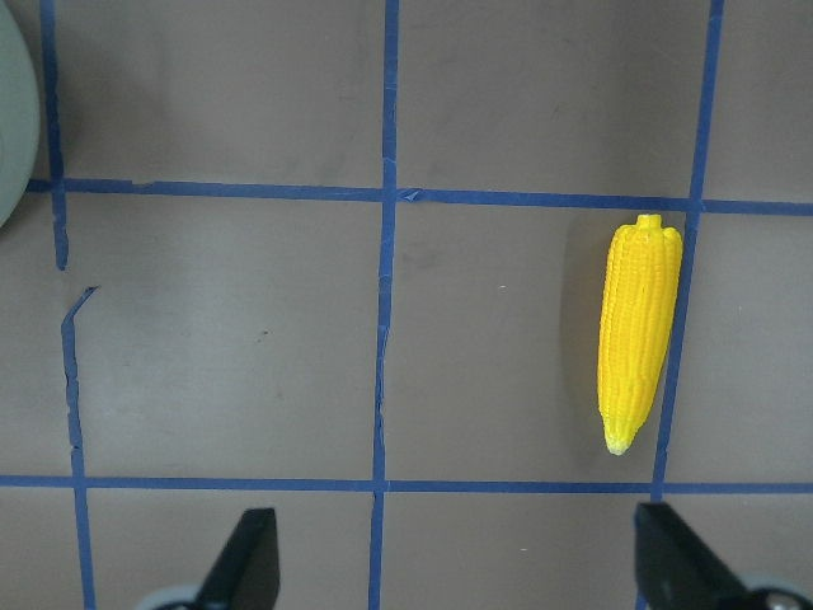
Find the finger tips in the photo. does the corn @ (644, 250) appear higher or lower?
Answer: Higher
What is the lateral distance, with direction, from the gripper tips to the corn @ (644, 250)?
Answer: Right by 15.1 centimetres
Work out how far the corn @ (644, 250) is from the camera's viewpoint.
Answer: 41.5 centimetres
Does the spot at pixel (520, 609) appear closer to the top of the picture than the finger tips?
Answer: No
